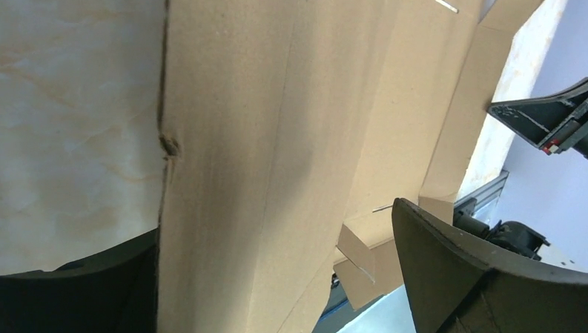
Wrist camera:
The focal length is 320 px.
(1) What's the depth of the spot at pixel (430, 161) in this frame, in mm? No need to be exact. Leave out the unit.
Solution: 475
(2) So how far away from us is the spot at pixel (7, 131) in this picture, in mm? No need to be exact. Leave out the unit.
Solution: 154
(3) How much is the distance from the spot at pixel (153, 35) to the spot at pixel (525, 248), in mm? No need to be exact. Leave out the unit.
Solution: 628
